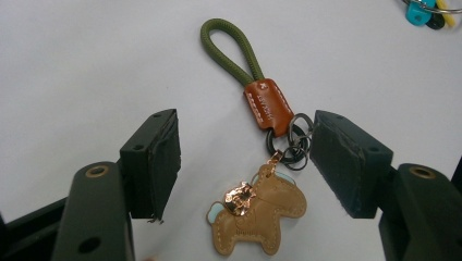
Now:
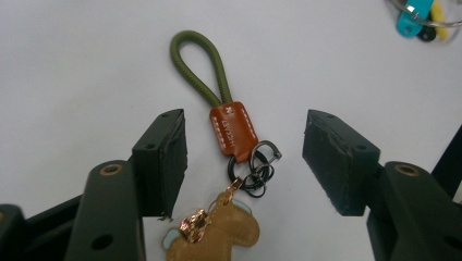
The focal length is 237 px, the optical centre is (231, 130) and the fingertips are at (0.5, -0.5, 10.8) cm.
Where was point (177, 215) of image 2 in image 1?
[218, 191]
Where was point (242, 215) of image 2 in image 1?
[286, 187]
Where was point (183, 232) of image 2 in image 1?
[228, 204]
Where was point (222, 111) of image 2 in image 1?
[257, 87]
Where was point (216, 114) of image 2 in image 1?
[251, 90]
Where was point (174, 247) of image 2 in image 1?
[220, 221]
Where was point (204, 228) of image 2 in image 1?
[249, 201]
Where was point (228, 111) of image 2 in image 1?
[263, 87]
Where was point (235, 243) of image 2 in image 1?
[283, 214]
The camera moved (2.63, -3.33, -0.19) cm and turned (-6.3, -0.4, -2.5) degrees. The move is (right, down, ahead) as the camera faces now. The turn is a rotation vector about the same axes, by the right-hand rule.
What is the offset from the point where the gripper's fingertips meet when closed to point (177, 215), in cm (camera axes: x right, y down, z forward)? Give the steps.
In image 1: (218, 191)
Lens distortion: small
Without the rotation = (218, 191) rotated by (6.3, 0.4, 2.5) degrees = (218, 163)
Shift in y = 163 - 215 = -52 px
Pixels from centre = 163 - 130 = 33 px
Depth = (focal length · move down - pixels from centre · move ahead) / shift = (237 · (-3.33) - 33 · (-0.19)) / (-52) = (-789.21 - (-6.27)) / (-52) = -782.94 / (-52) = 15.1 cm
Right of the camera = (x - centre x) · depth / focal length = (177 - 231) · 15.1 / 237 = -3.4 cm
Down from the camera = (y - centre y) · depth / focal length = (215 - 130) · 15.1 / 237 = 5.4 cm
Offset = (right, down, depth) - fingertips = (-3.4, 5.4, 15.1) - (0.5, -0.5, 10.8) = (-3.9, 5.9, 4.3) cm
If I closed now, would that point be between the fingertips? no
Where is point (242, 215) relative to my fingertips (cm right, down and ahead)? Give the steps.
In image 1: (286, 187)
Lens distortion: small
Without the rotation = (286, 187) rotated by (6.3, 0.4, 2.5) degrees = (285, 162)
Shift in y = 162 - 215 = -53 px
Pixels from centre = 162 - 130 = 32 px
Depth = (focal length · move down - pixels from centre · move ahead) / shift = (237 · (-3.33) - 32 · (-0.19)) / (-53) = (-789.21 - (-6.08)) / (-53) = -783.13 / (-53) = 14.8 cm
Right of the camera = (x - centre x) · depth / focal length = (242 - 231) · 14.8 / 237 = 0.7 cm
Down from the camera = (y - centre y) · depth / focal length = (215 - 130) · 14.8 / 237 = 5.3 cm
Offset = (right, down, depth) - fingertips = (0.7, 5.3, 14.8) - (0.5, -0.5, 10.8) = (0.2, 5.8, 4.0) cm
If I closed now, would that point be between the fingertips? no
